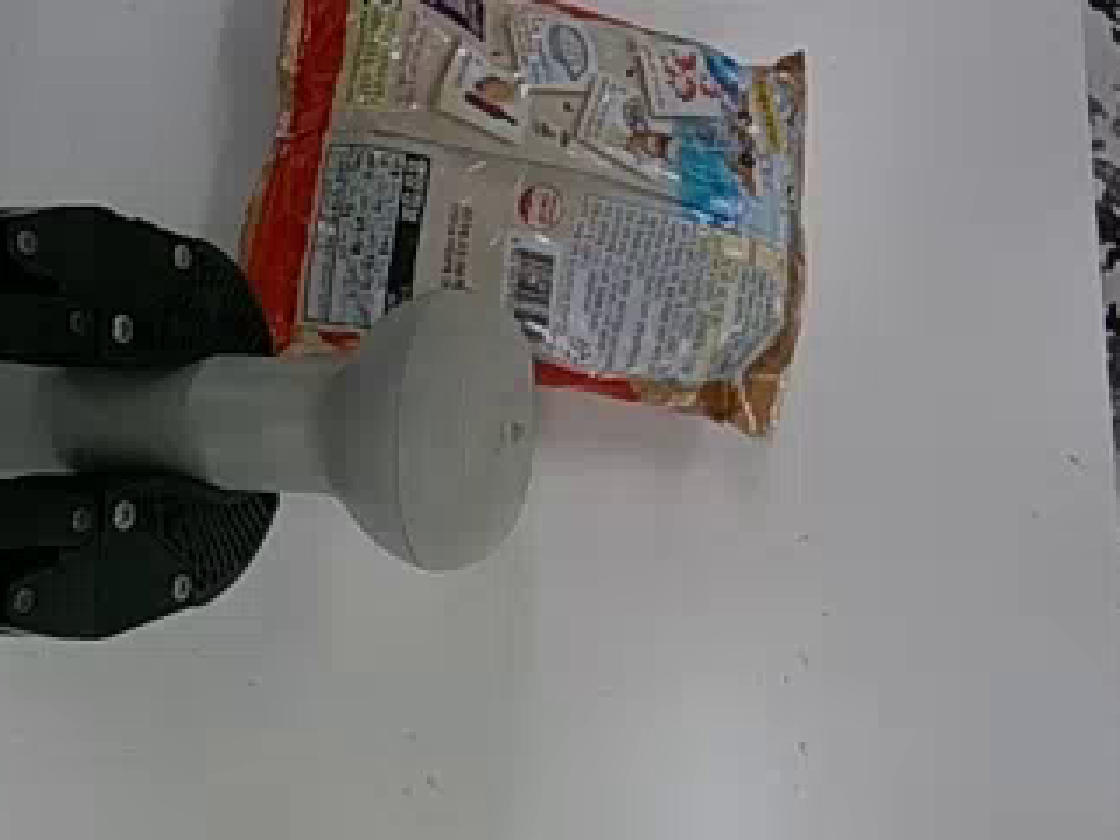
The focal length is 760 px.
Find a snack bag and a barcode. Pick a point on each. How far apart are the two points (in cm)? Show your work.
Snack bag: at (540, 155), depth ~ 26.8 cm
Barcode: at (533, 267), depth ~ 26.4 cm
Difference across the image ~ 4.1 cm
Depth difference = 26.8 - 26.4 = 0.4 cm
Distance = sqrt(difference across the image**2 + depth difference**2) = sqrt(4.1**2 + 0.4**2) = 4.1 cm
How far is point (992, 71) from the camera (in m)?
0.431
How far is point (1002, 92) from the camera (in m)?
0.431
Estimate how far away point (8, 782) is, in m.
0.225
